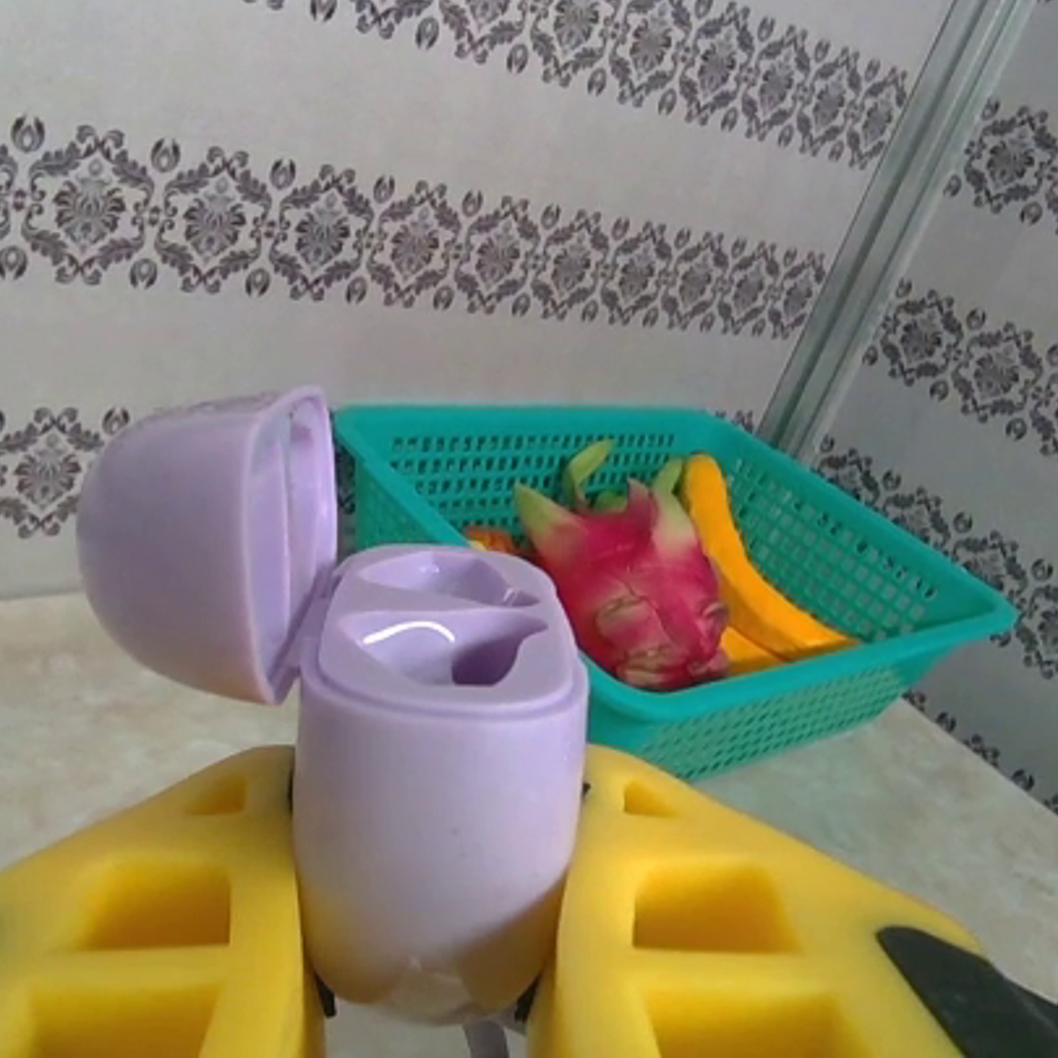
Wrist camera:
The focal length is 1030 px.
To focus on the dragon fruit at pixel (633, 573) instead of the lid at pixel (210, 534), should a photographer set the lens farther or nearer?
farther

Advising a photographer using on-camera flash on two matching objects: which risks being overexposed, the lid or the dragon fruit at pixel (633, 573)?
the lid

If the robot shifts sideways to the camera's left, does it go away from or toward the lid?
toward

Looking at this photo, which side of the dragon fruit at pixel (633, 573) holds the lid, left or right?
left

